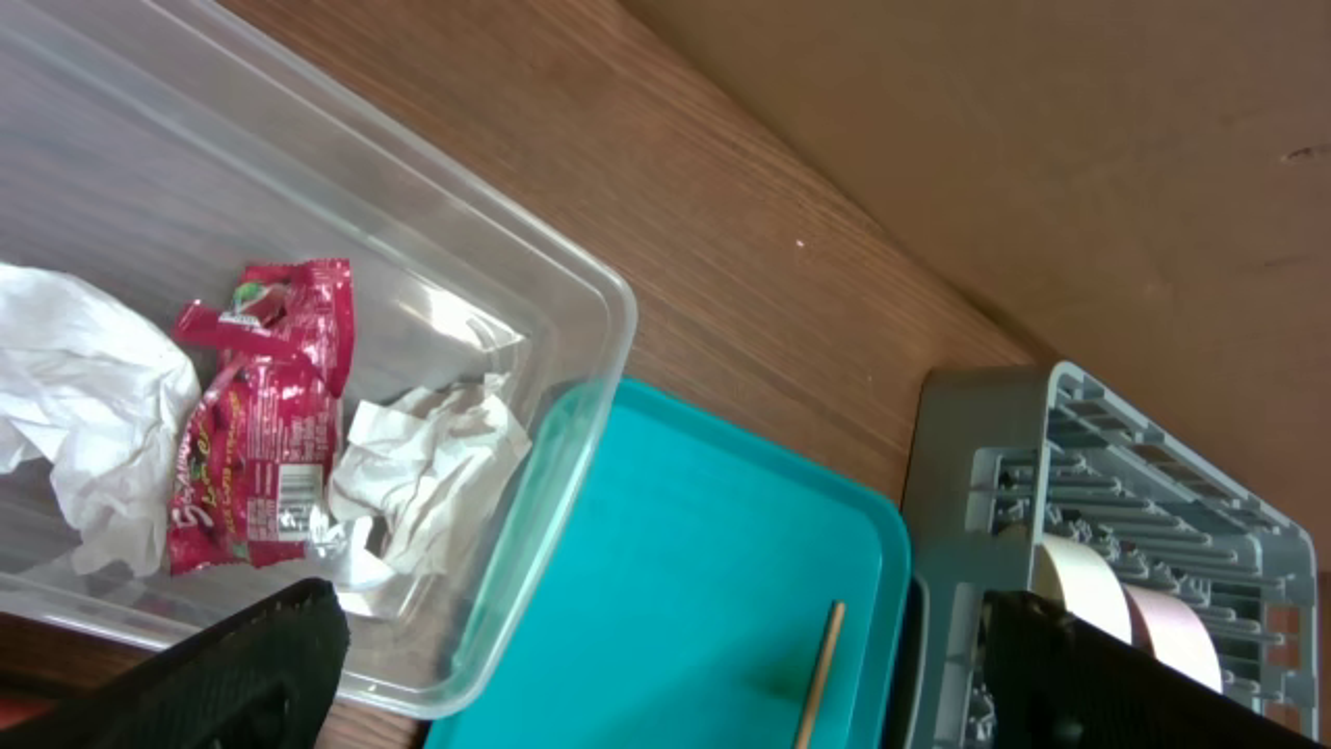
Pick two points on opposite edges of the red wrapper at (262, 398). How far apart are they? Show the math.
Actual size ≈ 12.5 cm
Edge pixels: (257, 567), (266, 267)
Size in pixels = √((266 − 257)² + (567 − 267)²) = 300 px
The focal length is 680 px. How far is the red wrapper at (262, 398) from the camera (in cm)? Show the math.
Depth = focal length × actual size ÷ size in pixels = 680 × 12.5 ÷ 300 = 28.3 cm
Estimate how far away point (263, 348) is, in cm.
27.6
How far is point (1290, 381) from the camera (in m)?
0.538
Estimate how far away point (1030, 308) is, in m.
0.571
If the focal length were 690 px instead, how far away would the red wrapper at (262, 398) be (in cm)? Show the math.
Depth = focal length × actual size ÷ size in pixels = 690 × 12.5 ÷ 300 = 28.8 cm
